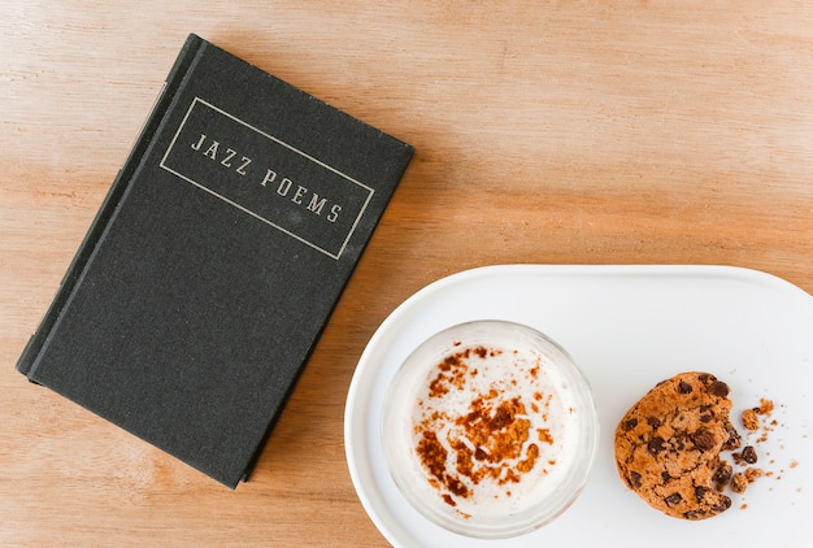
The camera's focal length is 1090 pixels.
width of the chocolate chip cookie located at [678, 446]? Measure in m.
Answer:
0.060
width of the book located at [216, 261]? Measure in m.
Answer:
0.112
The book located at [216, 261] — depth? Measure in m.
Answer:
0.483
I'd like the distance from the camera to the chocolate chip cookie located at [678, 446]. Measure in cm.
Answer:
45.7
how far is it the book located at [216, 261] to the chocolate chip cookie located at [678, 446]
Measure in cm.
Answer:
21.4
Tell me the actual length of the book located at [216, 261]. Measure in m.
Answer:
0.167
